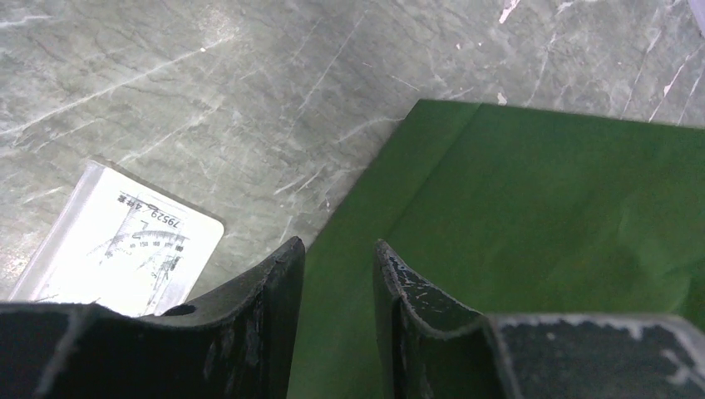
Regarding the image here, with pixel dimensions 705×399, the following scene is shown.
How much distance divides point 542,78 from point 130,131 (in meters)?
0.337

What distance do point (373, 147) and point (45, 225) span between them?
0.677ft

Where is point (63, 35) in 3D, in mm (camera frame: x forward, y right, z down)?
(189, -153, -89)

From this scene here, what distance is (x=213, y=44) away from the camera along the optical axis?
0.715 ft

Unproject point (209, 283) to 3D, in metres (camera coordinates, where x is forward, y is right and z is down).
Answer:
(0.233, -0.093, 0.053)

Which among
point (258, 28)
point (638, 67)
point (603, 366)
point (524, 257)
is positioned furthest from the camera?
point (638, 67)

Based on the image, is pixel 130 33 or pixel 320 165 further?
pixel 320 165

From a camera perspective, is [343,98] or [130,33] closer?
[130,33]

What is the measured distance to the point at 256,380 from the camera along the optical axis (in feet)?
0.267

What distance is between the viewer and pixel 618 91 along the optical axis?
37.5cm

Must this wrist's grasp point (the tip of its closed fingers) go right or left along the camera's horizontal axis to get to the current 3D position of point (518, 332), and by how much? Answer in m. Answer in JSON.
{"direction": "right", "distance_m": 0.022}

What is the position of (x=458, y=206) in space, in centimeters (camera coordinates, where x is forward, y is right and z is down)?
(20.2, 6.0, 0.3)

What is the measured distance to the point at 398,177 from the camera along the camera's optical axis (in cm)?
24.3

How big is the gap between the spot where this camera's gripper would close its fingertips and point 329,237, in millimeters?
100

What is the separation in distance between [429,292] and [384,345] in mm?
24

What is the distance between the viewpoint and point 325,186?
0.844 ft

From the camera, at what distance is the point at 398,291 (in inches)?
3.47

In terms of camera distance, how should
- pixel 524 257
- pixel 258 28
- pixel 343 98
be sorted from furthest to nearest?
pixel 343 98, pixel 258 28, pixel 524 257

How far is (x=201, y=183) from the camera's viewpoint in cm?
22.5

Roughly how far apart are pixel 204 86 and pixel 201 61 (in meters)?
0.015

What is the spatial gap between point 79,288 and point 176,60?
0.144m

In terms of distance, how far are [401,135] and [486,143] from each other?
6.9 cm

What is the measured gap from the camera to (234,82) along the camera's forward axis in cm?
22.5

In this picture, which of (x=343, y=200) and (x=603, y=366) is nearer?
(x=603, y=366)

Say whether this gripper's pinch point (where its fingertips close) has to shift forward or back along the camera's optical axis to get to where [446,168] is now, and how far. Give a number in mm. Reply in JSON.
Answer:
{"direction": "forward", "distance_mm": 73}

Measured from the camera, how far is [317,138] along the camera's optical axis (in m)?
0.251

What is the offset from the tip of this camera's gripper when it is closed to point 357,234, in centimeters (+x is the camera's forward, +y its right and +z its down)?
(8.4, 1.0, 0.4)
